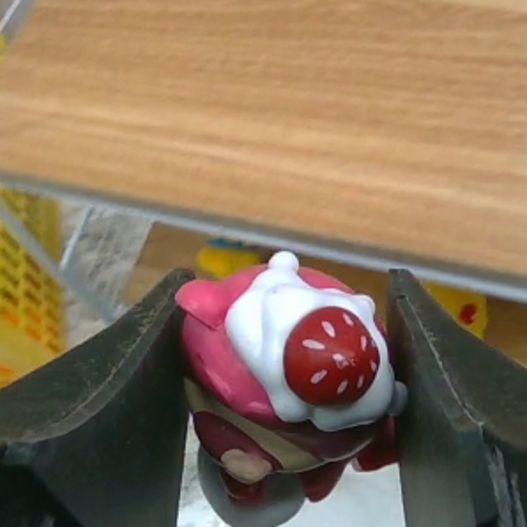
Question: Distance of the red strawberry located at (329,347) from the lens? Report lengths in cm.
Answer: 11.3 centimetres.

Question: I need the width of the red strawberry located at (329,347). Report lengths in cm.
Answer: 1.6 centimetres.

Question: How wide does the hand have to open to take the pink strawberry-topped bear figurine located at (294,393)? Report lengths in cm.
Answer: 3.9 centimetres.

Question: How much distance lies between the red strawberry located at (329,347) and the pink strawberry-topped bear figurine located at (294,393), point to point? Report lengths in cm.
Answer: 1.0 centimetres.

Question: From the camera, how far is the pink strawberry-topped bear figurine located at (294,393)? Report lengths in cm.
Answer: 11.5 centimetres.

